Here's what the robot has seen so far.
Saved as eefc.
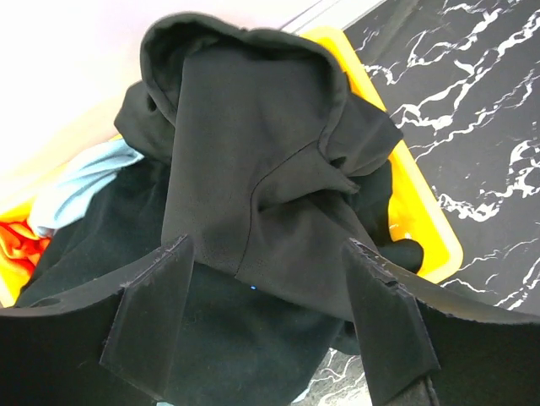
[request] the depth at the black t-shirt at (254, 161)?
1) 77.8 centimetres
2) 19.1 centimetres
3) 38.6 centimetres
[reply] 2
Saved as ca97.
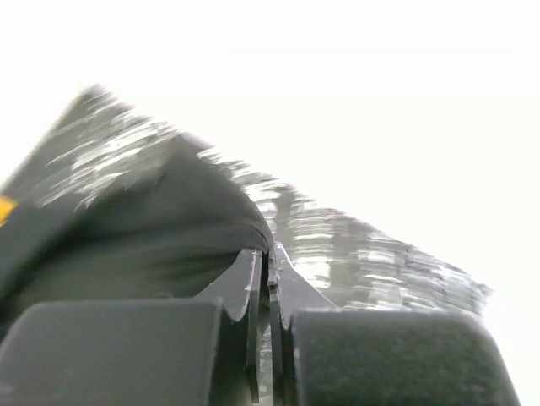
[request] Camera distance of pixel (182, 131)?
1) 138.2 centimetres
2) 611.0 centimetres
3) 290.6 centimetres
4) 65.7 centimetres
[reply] 4
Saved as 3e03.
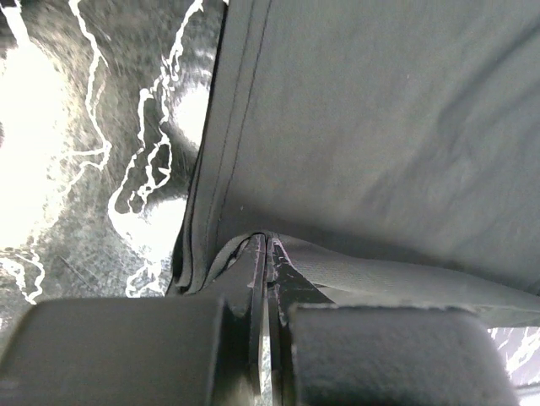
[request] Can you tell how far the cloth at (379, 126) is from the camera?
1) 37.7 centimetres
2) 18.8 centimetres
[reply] 2
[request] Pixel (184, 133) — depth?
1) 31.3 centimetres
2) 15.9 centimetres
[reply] 2
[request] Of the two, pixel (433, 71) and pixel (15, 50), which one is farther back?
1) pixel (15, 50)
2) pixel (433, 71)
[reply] 2
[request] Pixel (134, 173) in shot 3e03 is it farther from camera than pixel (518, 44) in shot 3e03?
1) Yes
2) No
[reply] 2
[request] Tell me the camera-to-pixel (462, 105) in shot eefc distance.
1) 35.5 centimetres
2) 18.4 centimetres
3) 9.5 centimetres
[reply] 1
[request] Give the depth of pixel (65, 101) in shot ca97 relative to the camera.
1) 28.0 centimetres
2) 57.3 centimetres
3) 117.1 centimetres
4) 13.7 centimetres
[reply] 2
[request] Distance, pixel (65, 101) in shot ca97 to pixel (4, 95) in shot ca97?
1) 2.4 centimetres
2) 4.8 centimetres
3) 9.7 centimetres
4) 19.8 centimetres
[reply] 3
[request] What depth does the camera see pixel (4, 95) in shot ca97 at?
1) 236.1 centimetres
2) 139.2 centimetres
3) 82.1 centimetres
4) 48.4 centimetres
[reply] 4
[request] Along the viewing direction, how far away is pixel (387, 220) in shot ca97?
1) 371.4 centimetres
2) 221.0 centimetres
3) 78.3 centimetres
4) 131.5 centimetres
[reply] 3
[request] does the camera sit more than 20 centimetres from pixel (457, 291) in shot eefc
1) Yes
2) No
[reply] 1
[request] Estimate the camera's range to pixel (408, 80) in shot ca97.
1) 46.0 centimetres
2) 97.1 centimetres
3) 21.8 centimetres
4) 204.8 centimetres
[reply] 1
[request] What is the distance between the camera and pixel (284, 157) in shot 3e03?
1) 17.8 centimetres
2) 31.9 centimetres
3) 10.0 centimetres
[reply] 1
